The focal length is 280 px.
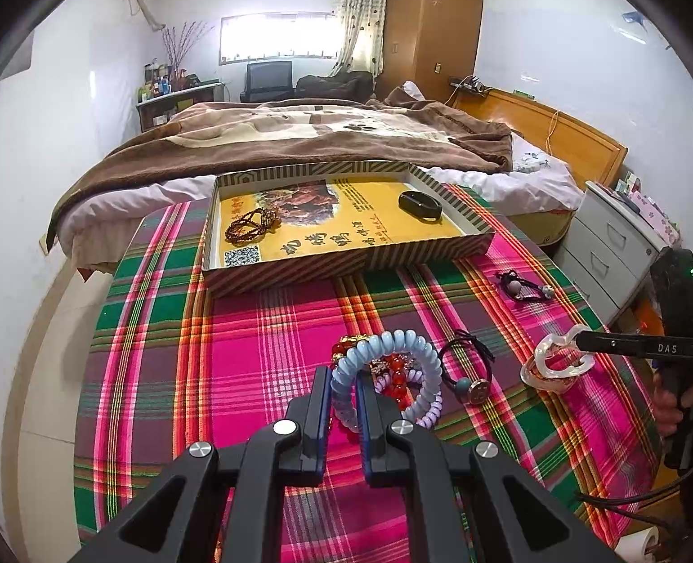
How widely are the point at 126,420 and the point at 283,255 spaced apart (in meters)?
0.217

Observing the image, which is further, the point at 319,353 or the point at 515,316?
the point at 515,316

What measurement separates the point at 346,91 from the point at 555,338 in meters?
2.490

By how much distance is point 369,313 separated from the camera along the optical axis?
238 millimetres

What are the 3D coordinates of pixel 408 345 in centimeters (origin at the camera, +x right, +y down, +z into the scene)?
(2.7, 2.7, 11.5)

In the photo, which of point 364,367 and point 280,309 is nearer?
point 364,367

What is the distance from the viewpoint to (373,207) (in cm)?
37.4

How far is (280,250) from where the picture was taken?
287 mm

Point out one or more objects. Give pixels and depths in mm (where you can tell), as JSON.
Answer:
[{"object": "bed", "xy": [303, 135], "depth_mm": 836}, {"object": "charm", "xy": [467, 368], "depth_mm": 201}, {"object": "striped cardboard tray", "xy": [348, 261], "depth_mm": 254}, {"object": "light-blue spiral bracelet", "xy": [384, 351]}, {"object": "lilac spiral band", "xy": [427, 407]}, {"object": "black band", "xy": [420, 205]}]

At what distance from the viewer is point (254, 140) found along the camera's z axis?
0.774m

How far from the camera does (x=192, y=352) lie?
7.49 inches

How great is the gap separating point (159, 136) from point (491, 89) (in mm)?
2047

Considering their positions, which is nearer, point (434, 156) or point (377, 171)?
point (377, 171)

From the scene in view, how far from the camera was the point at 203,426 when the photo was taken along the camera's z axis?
0.149 m

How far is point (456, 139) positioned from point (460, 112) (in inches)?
19.10

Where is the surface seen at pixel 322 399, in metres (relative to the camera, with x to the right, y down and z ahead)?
(-0.009, 0.042, 0.092)

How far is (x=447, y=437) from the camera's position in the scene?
15.8 centimetres

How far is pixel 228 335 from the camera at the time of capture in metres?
0.207
